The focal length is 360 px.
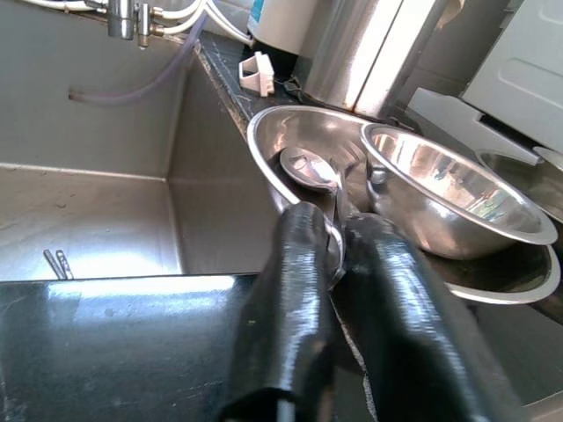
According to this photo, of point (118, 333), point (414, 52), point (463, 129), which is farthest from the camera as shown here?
point (463, 129)

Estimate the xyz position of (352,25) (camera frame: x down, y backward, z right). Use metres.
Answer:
(-0.177, -0.345, 0.067)

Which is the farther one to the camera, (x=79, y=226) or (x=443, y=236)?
(x=79, y=226)

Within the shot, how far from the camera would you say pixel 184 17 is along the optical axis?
0.363 metres

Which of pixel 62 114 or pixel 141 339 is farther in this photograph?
pixel 62 114

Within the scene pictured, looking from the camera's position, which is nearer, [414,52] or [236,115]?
[236,115]

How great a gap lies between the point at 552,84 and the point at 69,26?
0.597 m

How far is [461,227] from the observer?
7.14 inches

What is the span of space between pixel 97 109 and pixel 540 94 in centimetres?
58.8

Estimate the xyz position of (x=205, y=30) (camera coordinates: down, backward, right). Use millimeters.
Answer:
(-246, -490, -110)

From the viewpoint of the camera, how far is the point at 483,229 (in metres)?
0.173

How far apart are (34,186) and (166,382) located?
47.4 centimetres

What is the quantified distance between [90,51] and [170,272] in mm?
290

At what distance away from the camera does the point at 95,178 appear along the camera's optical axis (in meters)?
0.516

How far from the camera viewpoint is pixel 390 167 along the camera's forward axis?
18.7cm

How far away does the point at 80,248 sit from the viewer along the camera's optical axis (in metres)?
0.416

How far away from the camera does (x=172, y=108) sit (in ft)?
1.649

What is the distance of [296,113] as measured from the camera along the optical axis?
0.245 metres

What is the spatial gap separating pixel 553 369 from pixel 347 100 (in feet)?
0.951

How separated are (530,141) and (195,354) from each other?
0.522m

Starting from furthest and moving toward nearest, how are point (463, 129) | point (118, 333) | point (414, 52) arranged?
point (463, 129)
point (414, 52)
point (118, 333)

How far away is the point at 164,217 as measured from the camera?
0.499 metres

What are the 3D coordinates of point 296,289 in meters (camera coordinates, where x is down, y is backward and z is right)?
(0.015, -0.062, 0.002)
